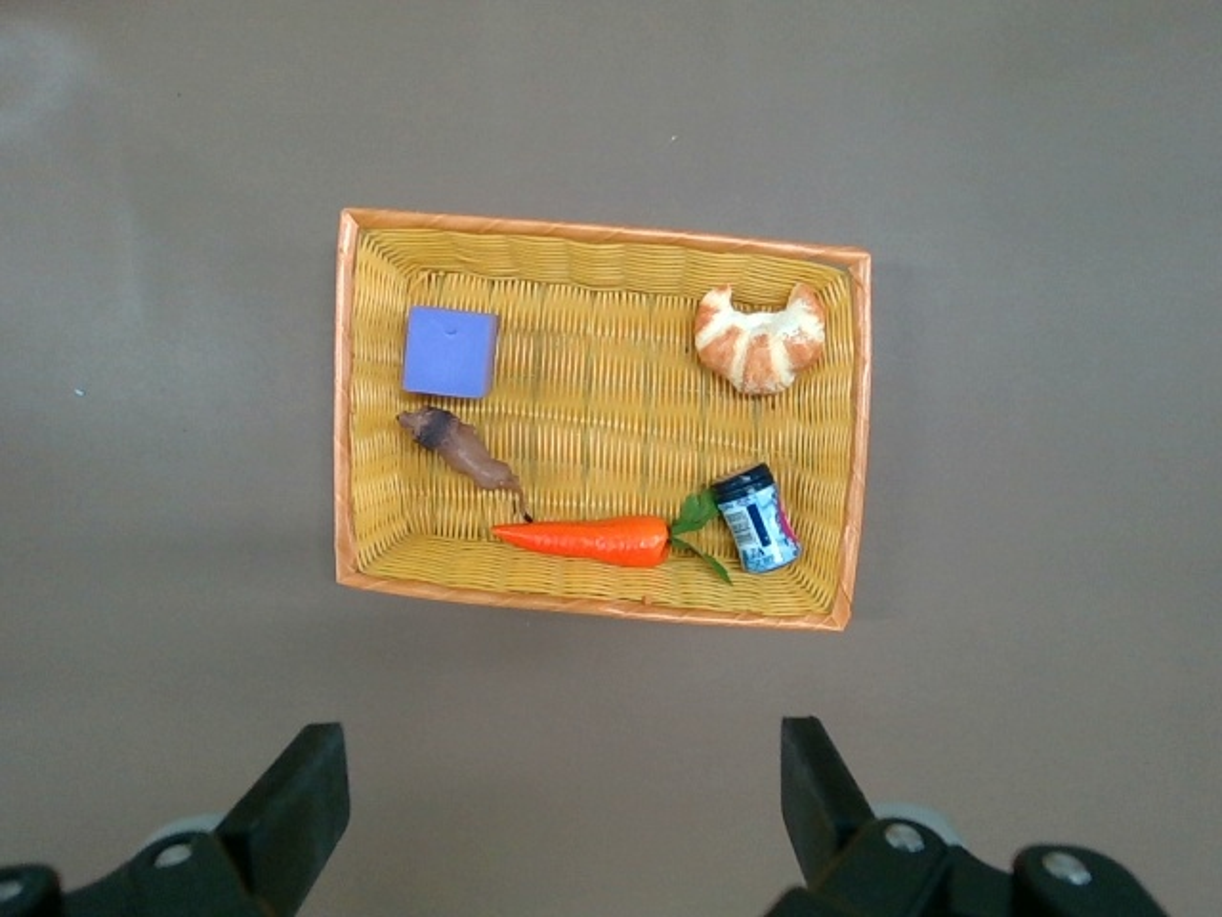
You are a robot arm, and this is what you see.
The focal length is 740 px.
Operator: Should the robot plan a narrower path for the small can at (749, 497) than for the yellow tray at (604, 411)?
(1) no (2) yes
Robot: (2) yes
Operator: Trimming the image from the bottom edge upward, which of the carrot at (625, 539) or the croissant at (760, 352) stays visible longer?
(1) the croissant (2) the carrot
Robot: (1) the croissant
